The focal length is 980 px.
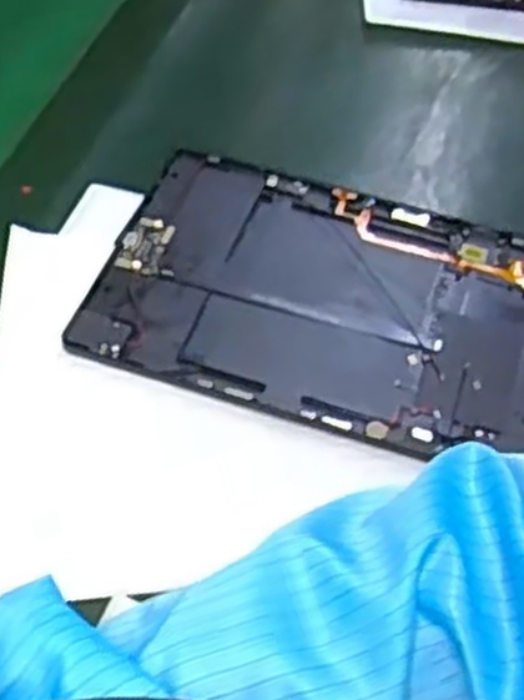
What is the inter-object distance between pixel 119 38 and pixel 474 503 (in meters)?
0.48

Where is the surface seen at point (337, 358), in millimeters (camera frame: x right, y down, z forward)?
(38, 4, 496)

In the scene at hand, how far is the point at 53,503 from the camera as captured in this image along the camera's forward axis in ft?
1.47

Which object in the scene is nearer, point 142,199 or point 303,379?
point 303,379

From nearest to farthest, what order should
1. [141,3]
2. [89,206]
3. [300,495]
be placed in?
[300,495] < [89,206] < [141,3]

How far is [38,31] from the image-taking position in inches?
26.02

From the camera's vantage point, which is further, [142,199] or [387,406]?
[142,199]

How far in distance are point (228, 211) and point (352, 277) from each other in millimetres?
81

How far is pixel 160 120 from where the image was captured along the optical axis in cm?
61.5

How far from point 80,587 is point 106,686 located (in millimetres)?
173

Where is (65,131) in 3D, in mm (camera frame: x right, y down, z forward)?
(-119, -133, 600)

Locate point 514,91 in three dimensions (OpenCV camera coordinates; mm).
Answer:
(172, -176, 654)

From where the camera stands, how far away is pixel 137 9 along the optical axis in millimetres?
678

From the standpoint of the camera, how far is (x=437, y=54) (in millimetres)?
672

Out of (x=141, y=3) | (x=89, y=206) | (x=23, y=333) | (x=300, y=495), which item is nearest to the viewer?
(x=300, y=495)

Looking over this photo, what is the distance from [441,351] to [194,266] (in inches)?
5.44

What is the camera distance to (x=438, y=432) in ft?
1.54

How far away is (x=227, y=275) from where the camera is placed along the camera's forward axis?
1.717 ft

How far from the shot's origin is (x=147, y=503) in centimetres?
44.8

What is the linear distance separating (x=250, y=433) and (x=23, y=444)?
0.10 metres

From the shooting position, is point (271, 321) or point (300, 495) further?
point (271, 321)

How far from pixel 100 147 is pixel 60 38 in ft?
0.37

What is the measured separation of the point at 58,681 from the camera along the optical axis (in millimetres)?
252
